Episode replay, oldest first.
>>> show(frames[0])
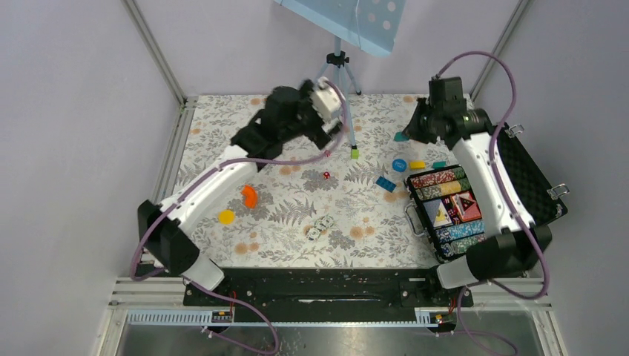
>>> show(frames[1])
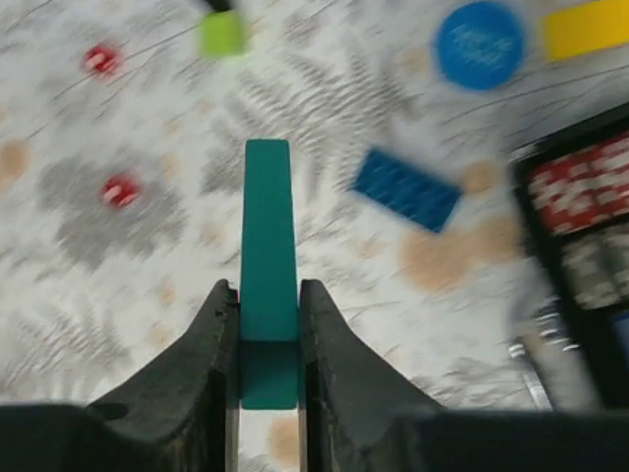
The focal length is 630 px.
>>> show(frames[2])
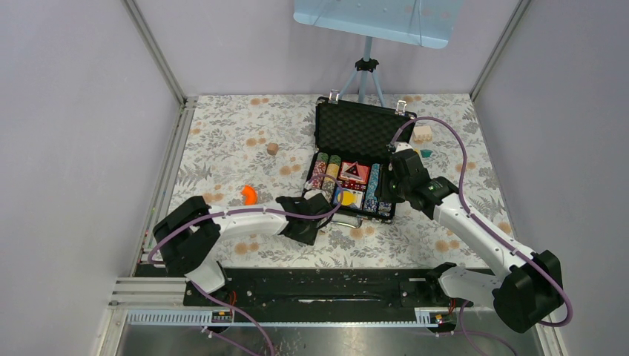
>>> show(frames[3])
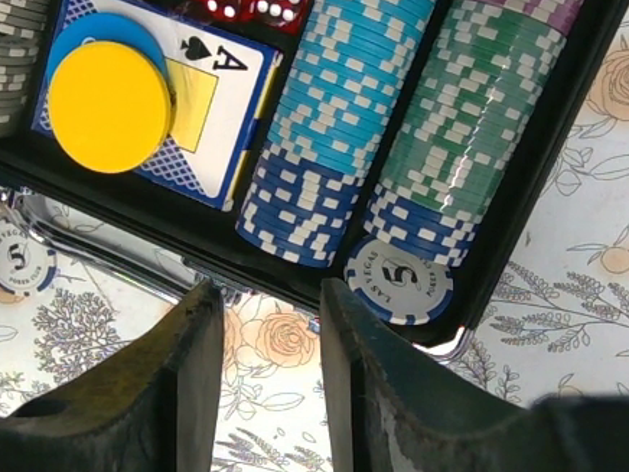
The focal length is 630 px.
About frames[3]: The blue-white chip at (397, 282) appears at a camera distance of 9.2 in.
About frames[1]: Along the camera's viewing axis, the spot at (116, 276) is 18.6 in out.
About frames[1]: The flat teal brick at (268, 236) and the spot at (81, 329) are 15.4 in apart.
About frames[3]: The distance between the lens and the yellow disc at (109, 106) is 9.1 in.
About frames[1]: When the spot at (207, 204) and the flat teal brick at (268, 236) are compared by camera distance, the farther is the spot at (207, 204).
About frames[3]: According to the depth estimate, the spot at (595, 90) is 9.4 in from the camera.
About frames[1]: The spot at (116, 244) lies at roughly 18.4 in from the camera.
